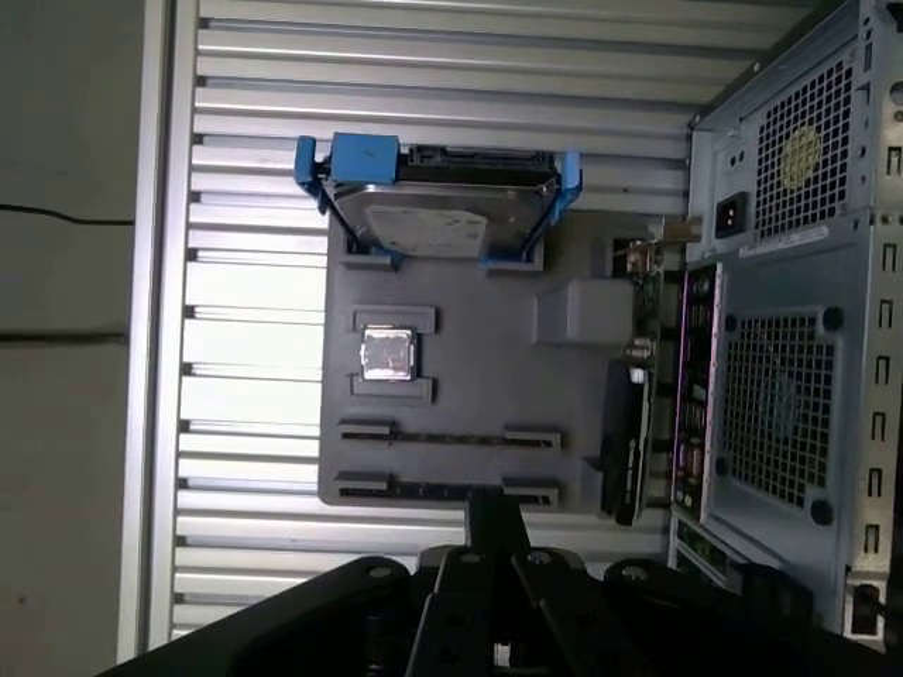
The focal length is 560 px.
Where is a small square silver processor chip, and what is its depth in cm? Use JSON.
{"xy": [387, 346], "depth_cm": 36.4}
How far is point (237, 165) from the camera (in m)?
0.380
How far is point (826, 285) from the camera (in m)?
0.240
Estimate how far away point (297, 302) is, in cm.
38.0
